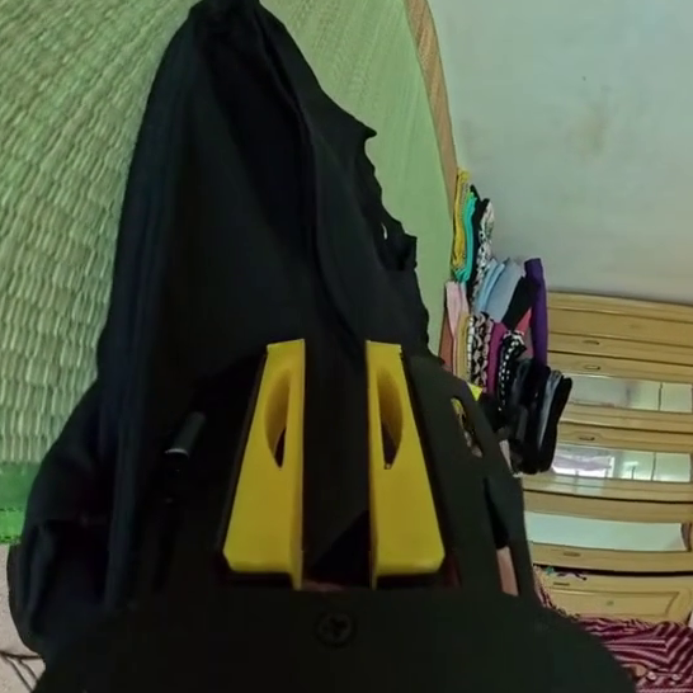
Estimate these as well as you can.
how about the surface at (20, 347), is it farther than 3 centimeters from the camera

Yep

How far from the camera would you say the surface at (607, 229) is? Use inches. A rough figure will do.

51 inches

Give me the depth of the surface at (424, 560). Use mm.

61 millimeters

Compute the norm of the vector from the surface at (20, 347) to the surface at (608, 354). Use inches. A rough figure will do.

87 inches

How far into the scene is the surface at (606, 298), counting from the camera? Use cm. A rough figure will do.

174 centimeters

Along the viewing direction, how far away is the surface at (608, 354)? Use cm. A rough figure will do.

166 centimeters

